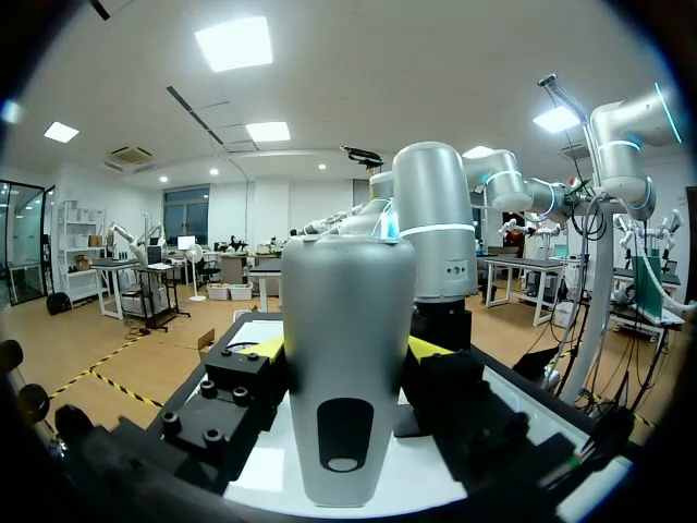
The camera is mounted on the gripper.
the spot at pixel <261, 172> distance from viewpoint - 458.4cm.
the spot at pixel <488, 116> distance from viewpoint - 214.7cm.
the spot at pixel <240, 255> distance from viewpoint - 387.6cm.
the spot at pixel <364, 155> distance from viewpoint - 163.4cm.
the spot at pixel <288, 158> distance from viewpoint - 387.5cm.
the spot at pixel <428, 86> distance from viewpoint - 182.7cm.
